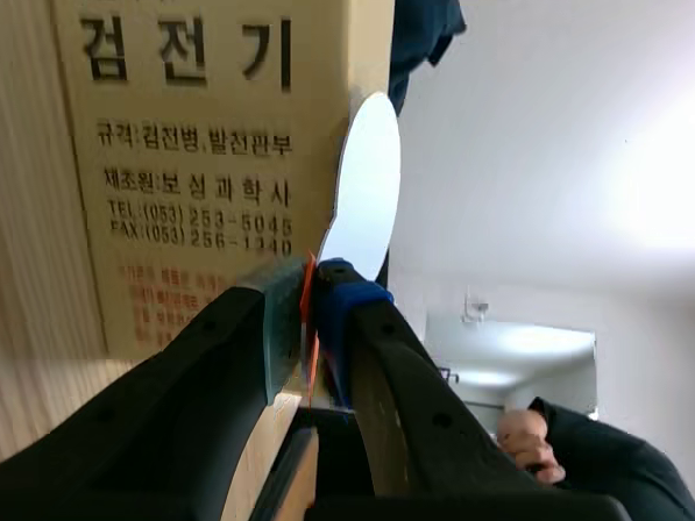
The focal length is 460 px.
The distance from the camera to the spot at (506,31) is 110.9 cm.
distance from the spot at (506,31) to the spot at (529,62) is roughly 11.6 cm
The spot at (259,83) has a depth from the camera of 14.0 cm.
The spot at (192,280) has a depth from the camera of 16.9 cm.
Looking through the camera, the spot at (681,497) is about 72.5 cm away.
